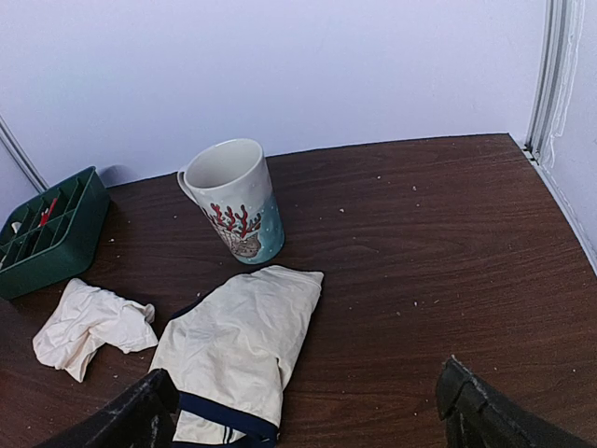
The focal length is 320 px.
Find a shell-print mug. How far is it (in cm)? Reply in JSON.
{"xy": [256, 224], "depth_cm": 35.1}
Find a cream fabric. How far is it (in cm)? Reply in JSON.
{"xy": [91, 317], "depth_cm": 33.9}
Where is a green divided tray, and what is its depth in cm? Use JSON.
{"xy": [52, 252], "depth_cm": 40.4}
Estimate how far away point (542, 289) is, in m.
0.286
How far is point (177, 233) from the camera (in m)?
0.478
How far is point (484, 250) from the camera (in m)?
0.343
